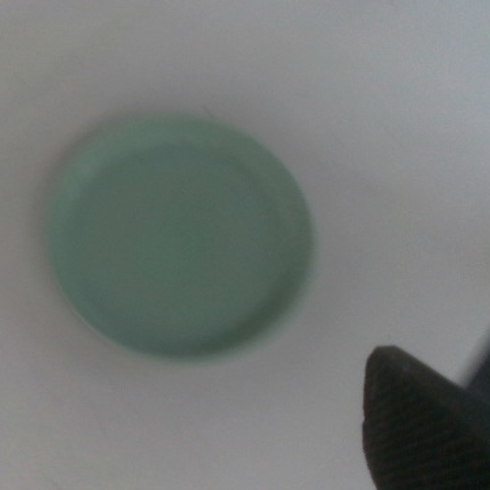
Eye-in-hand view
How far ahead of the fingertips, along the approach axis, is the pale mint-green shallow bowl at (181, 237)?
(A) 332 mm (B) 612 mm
A
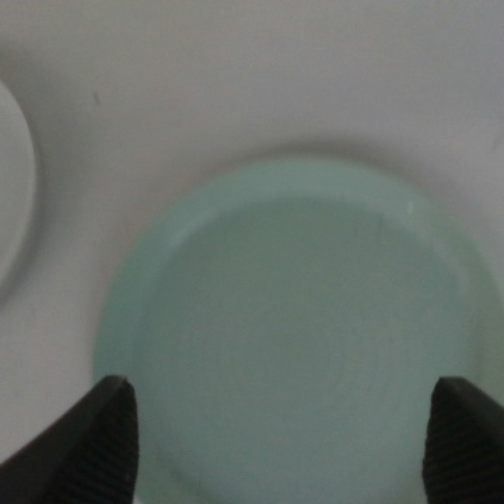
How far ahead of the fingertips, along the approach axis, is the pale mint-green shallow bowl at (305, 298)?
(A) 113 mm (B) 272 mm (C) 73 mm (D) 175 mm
D
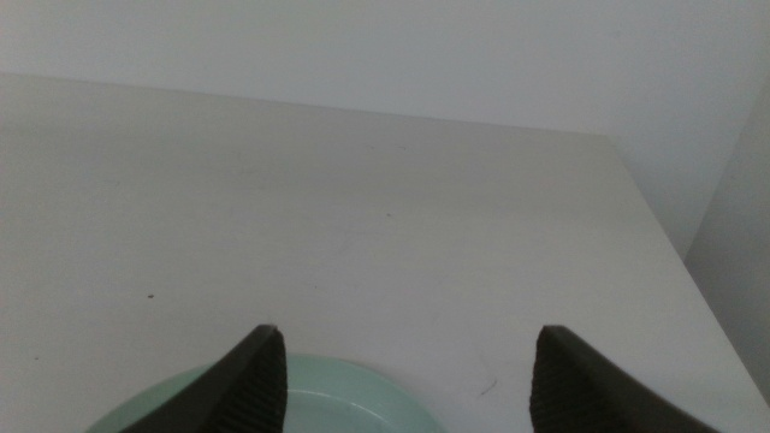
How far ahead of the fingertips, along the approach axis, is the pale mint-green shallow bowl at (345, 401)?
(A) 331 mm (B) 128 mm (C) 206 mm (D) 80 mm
B
